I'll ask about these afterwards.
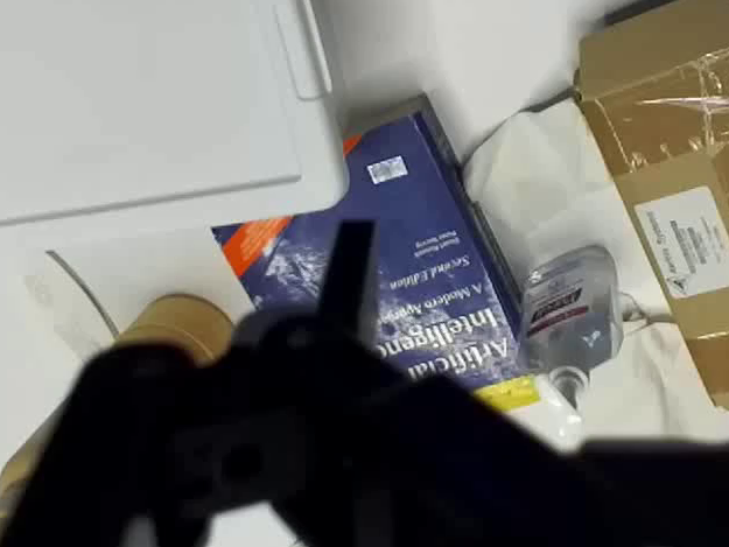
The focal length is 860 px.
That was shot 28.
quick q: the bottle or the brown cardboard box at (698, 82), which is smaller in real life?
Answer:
bottle
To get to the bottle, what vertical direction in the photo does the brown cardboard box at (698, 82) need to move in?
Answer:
down
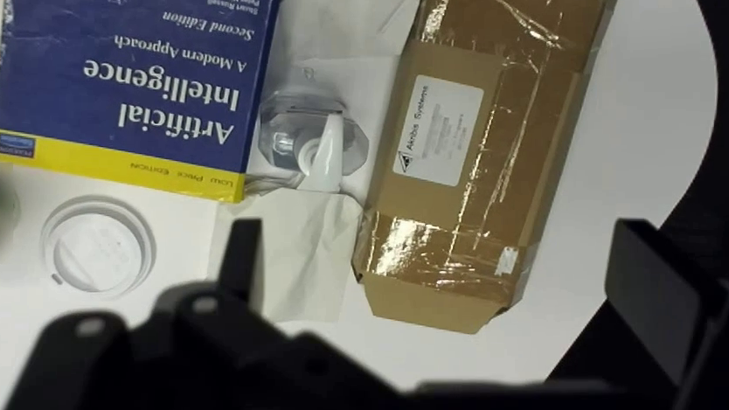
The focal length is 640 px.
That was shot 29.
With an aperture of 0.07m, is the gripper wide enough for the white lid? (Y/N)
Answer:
N
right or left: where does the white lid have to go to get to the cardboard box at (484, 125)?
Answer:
right
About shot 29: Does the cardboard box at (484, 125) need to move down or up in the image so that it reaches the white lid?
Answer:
down
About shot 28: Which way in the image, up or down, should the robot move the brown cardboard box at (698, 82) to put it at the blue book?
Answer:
down
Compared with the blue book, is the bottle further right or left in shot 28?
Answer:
right
